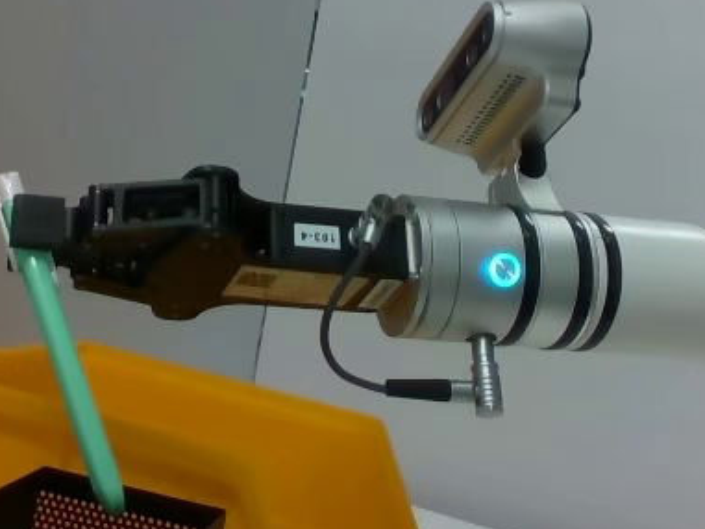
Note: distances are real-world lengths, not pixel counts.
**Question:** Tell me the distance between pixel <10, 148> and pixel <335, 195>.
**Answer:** approximately 373 mm

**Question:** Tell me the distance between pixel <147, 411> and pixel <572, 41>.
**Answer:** approximately 301 mm

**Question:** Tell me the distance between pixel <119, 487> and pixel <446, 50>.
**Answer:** approximately 594 mm

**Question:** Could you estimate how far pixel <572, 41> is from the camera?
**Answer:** approximately 452 mm

